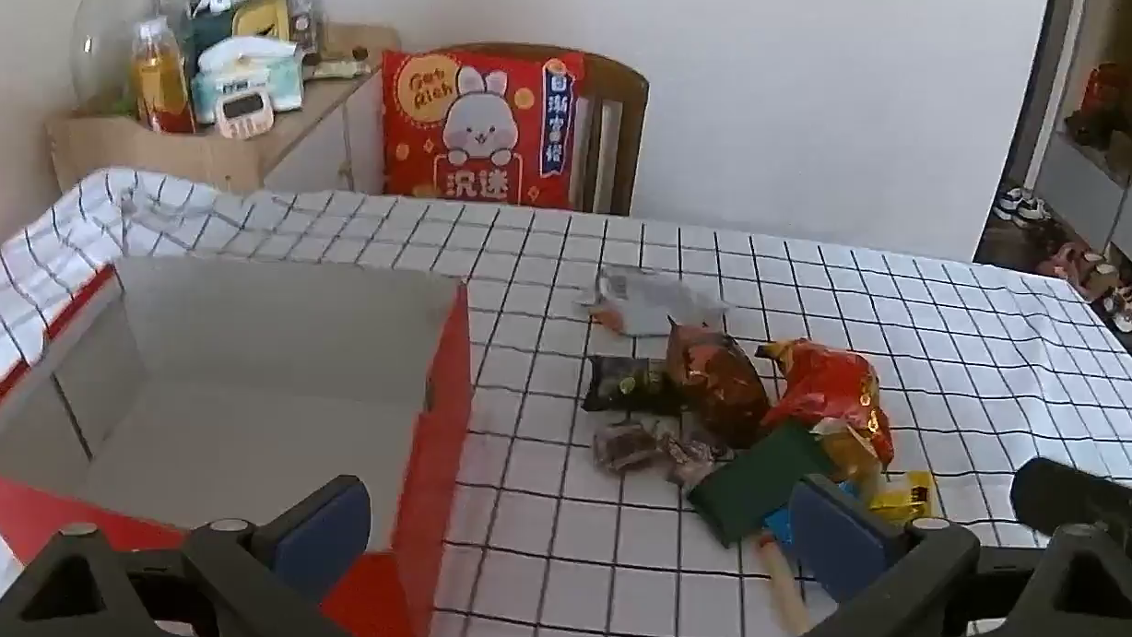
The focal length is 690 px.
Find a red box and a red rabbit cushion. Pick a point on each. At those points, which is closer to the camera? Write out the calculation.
Red box: at (191, 392), depth ~ 47.4 cm
Red rabbit cushion: at (473, 125), depth ~ 116.0 cm
Compare the depths: 47.4 < 116.0
Closer: red box
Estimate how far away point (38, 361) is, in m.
0.343
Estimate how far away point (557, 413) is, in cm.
49.6
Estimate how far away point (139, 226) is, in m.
0.622
